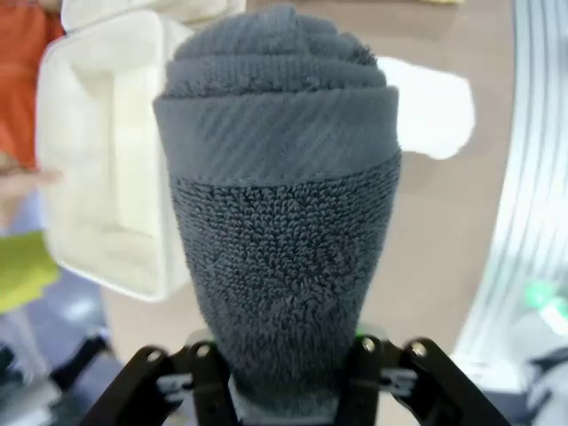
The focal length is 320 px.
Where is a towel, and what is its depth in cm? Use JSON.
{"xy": [284, 223], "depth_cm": 7.4}
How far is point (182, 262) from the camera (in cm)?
32.3
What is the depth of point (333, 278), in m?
0.084
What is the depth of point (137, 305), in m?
0.521
